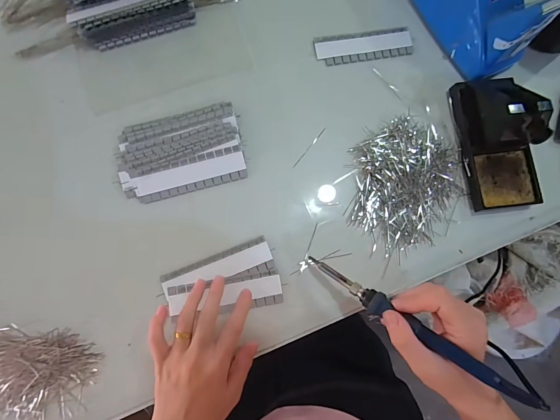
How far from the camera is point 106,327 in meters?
0.348

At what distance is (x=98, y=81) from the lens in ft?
1.292

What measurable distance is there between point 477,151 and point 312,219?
8.45 inches

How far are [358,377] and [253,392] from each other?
142 mm

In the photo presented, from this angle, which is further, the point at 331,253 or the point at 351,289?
the point at 331,253

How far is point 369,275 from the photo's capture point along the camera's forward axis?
362 mm

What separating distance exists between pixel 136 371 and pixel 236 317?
12.5 cm

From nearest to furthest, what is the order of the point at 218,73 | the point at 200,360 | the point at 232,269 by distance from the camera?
1. the point at 200,360
2. the point at 232,269
3. the point at 218,73

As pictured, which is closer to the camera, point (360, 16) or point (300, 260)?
point (300, 260)

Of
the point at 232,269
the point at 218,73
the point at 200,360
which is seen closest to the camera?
the point at 200,360

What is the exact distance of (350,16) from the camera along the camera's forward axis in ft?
1.351

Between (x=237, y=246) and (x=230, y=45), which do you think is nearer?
(x=237, y=246)

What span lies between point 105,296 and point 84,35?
0.313m

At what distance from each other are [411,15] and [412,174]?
0.216 m

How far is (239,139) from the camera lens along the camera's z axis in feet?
1.238

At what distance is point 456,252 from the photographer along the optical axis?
0.375m

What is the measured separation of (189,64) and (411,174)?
307 mm

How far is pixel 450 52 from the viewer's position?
404 millimetres

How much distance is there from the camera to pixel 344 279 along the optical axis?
32.6 centimetres

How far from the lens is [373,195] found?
378 mm

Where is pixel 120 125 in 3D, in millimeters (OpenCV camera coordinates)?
(-195, -103, 384)

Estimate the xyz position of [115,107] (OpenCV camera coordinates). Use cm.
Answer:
(-20.4, -12.7, 39.1)

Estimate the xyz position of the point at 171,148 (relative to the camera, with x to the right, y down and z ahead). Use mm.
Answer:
(-128, -72, 370)
